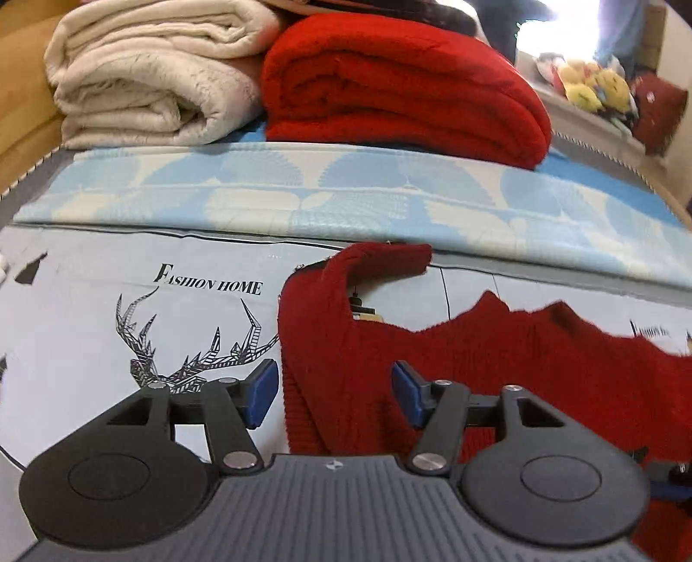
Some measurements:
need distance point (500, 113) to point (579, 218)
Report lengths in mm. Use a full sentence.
Measured point to point, point (500, 113) and point (579, 218) are 237 millimeters apart.
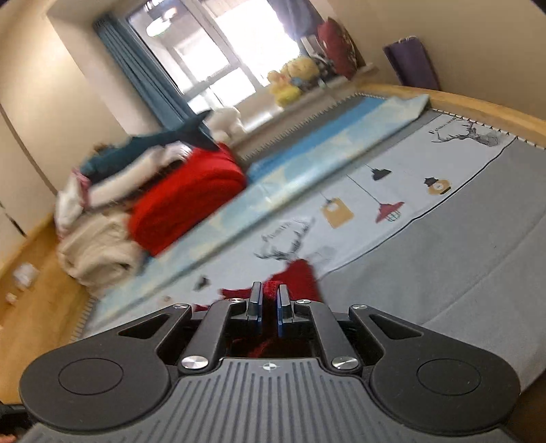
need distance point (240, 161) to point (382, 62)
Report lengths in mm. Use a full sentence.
Measured point to point, point (240, 161) and point (382, 62) are 1030 millimeters apart.
